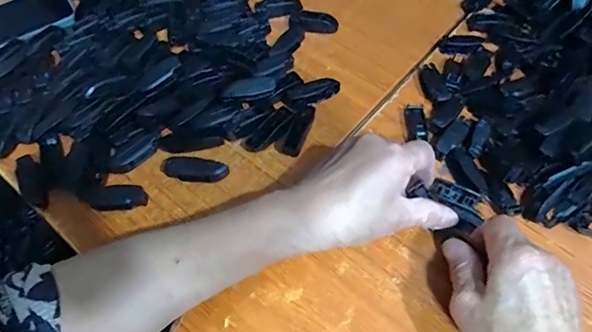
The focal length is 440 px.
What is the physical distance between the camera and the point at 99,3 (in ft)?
1.687

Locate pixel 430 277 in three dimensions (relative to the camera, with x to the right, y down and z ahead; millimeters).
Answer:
(107, 89, 347)

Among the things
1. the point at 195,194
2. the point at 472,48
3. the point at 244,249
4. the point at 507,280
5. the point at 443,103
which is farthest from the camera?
the point at 472,48

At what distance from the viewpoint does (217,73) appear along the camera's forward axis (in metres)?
0.442

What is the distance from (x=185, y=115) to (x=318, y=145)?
0.435 ft

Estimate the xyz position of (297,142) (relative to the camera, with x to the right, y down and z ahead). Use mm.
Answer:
(1, -23, 411)

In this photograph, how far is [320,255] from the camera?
35.7 centimetres

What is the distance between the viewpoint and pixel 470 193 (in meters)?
0.371

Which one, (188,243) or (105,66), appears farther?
(105,66)

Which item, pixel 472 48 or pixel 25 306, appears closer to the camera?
pixel 25 306

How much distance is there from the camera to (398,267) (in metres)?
0.353

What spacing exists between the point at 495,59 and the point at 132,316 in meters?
0.428

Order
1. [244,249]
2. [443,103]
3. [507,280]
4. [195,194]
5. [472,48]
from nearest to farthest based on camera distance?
[507,280] < [244,249] < [195,194] < [443,103] < [472,48]

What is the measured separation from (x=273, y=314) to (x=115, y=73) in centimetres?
28.8

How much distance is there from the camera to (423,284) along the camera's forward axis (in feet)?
1.130

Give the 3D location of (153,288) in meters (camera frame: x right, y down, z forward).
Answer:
(-0.096, 0.083, 0.294)

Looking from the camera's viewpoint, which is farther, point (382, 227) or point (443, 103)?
point (443, 103)

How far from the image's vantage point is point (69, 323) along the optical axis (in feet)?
0.930

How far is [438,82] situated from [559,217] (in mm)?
171

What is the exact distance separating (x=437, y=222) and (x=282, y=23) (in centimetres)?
29.6

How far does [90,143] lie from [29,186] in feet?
0.204

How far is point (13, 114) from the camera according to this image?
0.428 m

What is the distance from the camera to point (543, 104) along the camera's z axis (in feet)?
1.389
